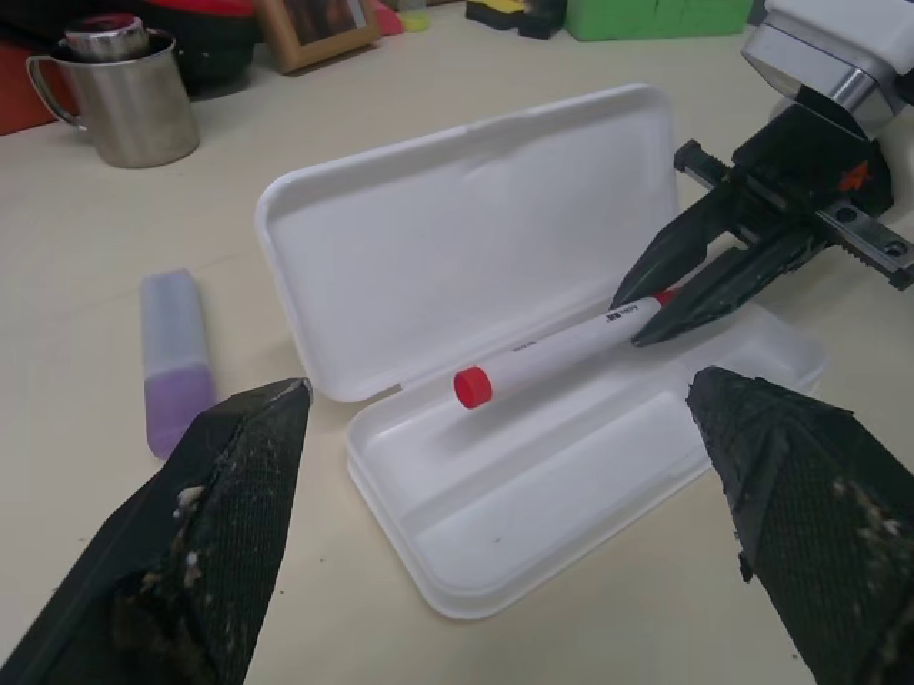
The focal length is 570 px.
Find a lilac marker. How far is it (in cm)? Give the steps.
Location: (176, 363)
Edge pixels: (144, 365), (207, 362)
Size in pixels = sqrt((207 - 144)**2 + (365 - 362)**2) = 63 px
Actual size ~ 2.6 cm
Distance from the camera = focal length * actual size / size in pixels = 570 * 2.6 / 63 = 23.5 cm
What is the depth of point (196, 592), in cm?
5.9
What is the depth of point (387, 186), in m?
0.206
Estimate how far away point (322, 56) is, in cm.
55.7
